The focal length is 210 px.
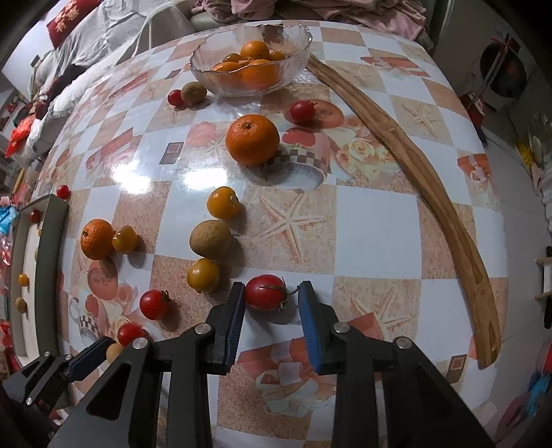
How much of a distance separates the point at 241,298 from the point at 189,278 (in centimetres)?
4.0

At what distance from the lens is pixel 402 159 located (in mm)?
131

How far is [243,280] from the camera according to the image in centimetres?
13.4

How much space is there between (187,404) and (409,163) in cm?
18.3

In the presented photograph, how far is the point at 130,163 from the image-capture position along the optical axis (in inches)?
6.98

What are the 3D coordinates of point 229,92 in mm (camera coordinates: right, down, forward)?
(-39, -133, 164)

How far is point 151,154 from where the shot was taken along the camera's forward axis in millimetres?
175

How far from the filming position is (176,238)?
14.8 cm

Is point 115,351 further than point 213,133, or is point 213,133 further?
point 213,133

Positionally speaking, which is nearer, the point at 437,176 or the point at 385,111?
the point at 437,176

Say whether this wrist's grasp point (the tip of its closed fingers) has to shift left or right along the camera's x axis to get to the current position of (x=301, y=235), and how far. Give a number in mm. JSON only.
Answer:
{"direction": "right", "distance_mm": 19}

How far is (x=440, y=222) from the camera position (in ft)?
0.411

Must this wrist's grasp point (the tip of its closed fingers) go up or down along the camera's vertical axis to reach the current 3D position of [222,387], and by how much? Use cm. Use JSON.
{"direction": "down", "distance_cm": 6.8}

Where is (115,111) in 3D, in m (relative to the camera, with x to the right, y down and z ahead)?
(-0.239, -0.190, 0.219)

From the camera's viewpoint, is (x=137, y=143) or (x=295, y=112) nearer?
(x=295, y=112)

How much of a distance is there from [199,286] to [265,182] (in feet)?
0.279

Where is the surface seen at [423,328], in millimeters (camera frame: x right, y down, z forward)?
(106, 65, 108)

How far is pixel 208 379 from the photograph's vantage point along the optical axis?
0.386 ft

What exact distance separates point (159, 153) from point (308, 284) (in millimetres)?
176

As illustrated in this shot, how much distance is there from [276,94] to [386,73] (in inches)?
5.81

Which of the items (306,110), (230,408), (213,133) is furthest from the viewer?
(213,133)

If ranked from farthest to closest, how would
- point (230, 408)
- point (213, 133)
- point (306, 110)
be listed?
point (213, 133)
point (306, 110)
point (230, 408)

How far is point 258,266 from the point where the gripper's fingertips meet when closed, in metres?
0.020

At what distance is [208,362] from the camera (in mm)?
64

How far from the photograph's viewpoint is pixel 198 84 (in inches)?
6.65

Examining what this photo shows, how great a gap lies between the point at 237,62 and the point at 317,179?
0.489ft

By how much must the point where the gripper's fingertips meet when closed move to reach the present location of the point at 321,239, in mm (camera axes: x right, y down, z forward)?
(31, -34, 6)
